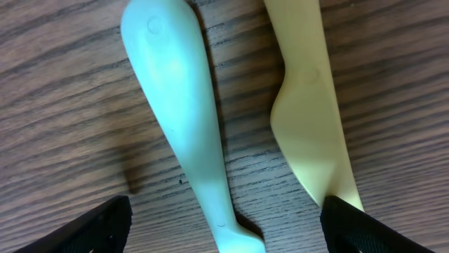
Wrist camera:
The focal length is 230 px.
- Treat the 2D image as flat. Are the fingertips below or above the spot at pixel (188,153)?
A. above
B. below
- B
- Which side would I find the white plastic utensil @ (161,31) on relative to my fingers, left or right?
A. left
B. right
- A
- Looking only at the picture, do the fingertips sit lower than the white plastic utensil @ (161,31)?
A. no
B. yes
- B
